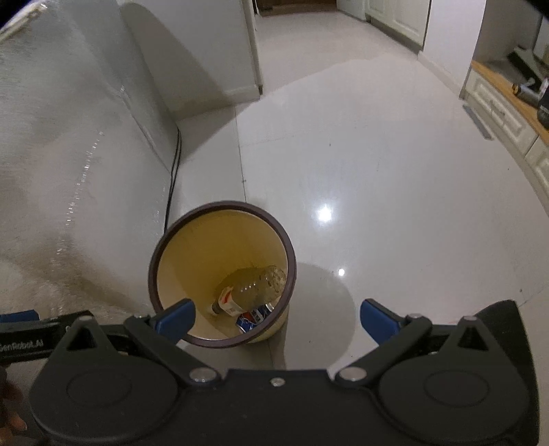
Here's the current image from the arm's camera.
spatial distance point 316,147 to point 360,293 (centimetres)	51.5
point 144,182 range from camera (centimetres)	62.1
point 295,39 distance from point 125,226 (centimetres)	165.6
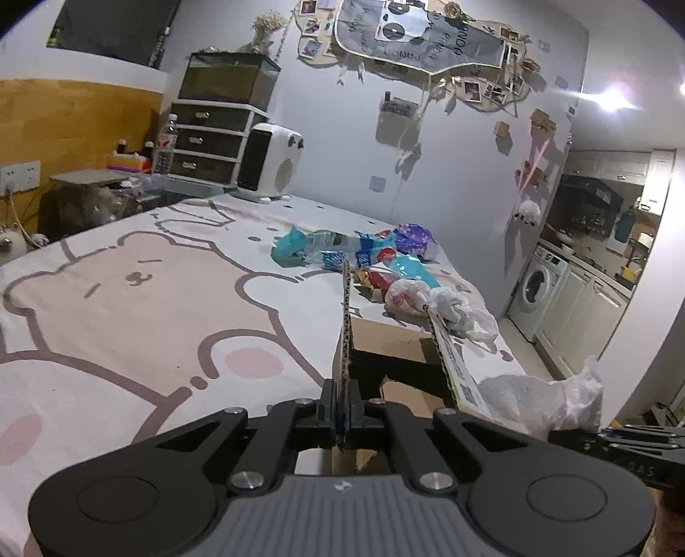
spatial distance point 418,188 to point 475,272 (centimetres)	39.9
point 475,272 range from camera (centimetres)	118.9
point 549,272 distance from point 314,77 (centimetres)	255.4
